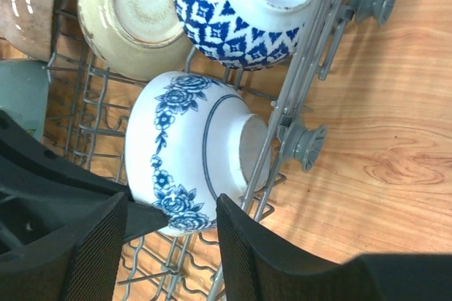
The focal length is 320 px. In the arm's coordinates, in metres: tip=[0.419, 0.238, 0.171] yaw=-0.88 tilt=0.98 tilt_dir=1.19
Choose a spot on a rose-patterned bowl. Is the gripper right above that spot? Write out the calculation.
Rose-patterned bowl: at (196, 134)
Where the gripper would land: (215, 188)
Error right in the image ≈ -0.007 m
Error up in the image ≈ 0.032 m
Image right, in the arm's axes = (cos(yaw), sin(yaw)) = (cos(-0.88), sin(-0.88)) = (0.637, -0.771)
Image up, in the arm's axes = (-sin(yaw), cos(yaw)) = (0.771, 0.637)
Move = error right × image right + error up × image up = -0.007 × (0.637, -0.771) + 0.032 × (0.771, 0.637) = (0.020, 0.026) m
New position = tip + move = (0.419, 0.238) + (0.020, 0.026) = (0.439, 0.264) m
Distance to move = √(0.020² + 0.026²) = 0.033 m
Lined up (within 0.02 m)? 0.033 ≥ 0.02, so no
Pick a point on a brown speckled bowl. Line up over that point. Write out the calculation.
Brown speckled bowl: at (19, 4)
Where the gripper would land: (215, 188)
Error right in the image ≈ -0.217 m
Error up in the image ≈ 0.158 m
Image right, in the arm's axes = (cos(yaw), sin(yaw)) = (cos(-0.88), sin(-0.88)) = (0.637, -0.771)
Image up, in the arm's axes = (-sin(yaw), cos(yaw)) = (0.771, 0.637)
Move = error right × image right + error up × image up = -0.217 × (0.637, -0.771) + 0.158 × (0.771, 0.637) = (-0.016, 0.268) m
New position = tip + move = (0.419, 0.238) + (-0.016, 0.268) = (0.403, 0.506) m
Distance to move = √((-0.016)² + 0.268²) = 0.268 m
Already lined up (within 0.02 m)? 0.268 ≥ 0.02, so no
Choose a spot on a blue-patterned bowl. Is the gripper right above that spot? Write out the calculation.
Blue-patterned bowl: at (243, 20)
Where the gripper would land: (215, 188)
Error right in the image ≈ 0.010 m
Error up in the image ≈ 0.098 m
Image right, in the arm's axes = (cos(yaw), sin(yaw)) = (cos(-0.88), sin(-0.88)) = (0.637, -0.771)
Image up, in the arm's axes = (-sin(yaw), cos(yaw)) = (0.771, 0.637)
Move = error right × image right + error up × image up = 0.010 × (0.637, -0.771) + 0.098 × (0.771, 0.637) = (0.082, 0.055) m
New position = tip + move = (0.419, 0.238) + (0.082, 0.055) = (0.501, 0.293) m
Distance to move = √(0.082² + 0.055²) = 0.099 m
Lined up (within 0.02 m)? 0.099 ≥ 0.02, so no
